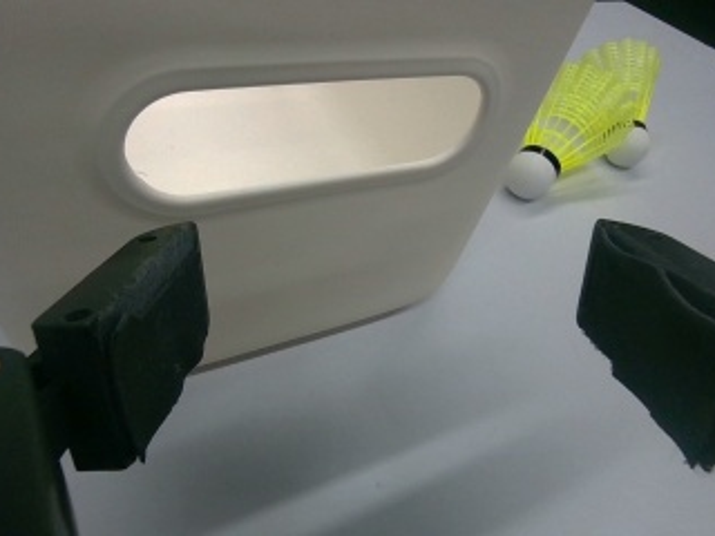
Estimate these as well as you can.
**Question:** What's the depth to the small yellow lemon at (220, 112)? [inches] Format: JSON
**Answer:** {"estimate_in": null}

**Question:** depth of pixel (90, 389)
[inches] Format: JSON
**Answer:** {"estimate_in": 2.6}

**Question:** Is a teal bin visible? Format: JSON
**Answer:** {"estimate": false}

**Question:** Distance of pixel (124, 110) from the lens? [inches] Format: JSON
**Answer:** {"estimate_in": 3.4}

